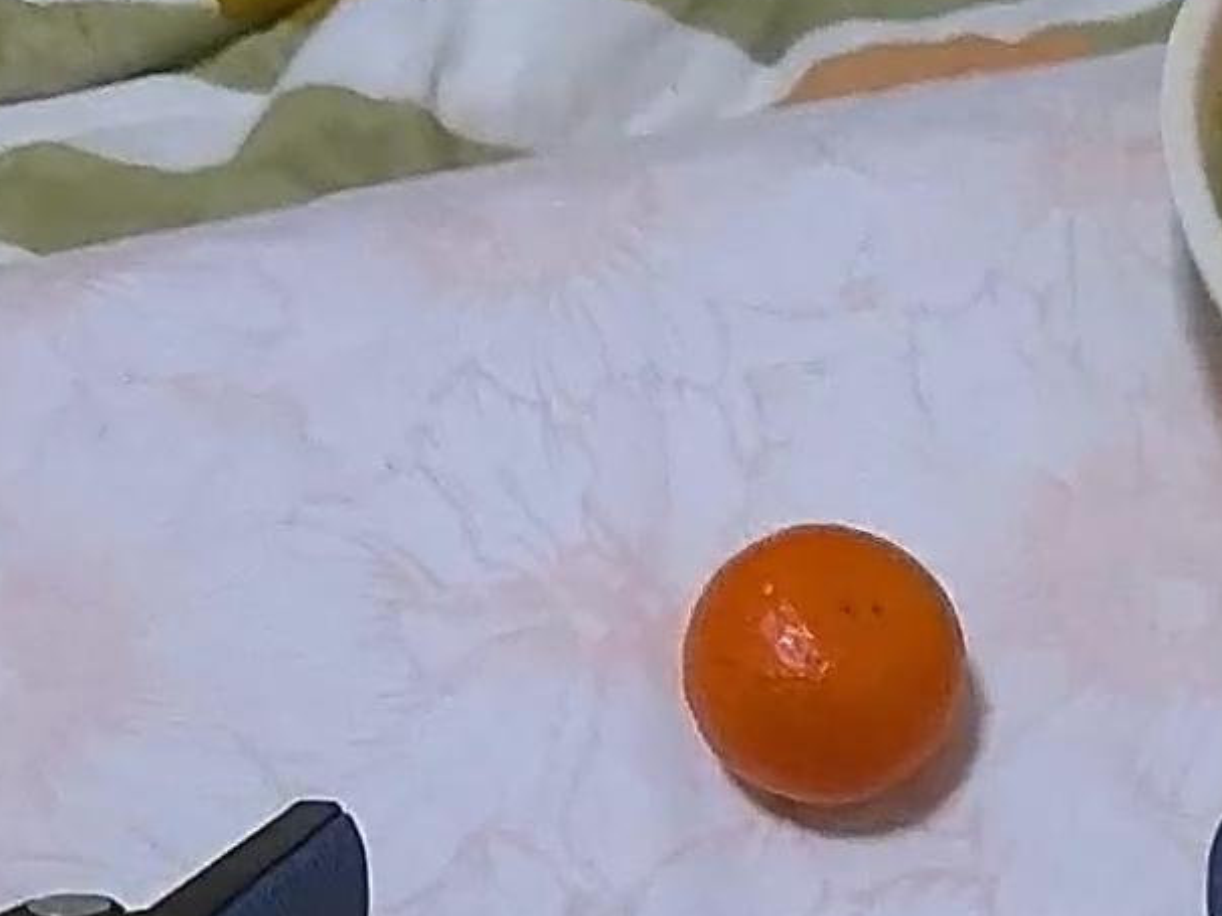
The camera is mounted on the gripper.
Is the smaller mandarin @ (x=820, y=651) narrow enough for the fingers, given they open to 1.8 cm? no
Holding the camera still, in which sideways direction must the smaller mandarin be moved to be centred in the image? left
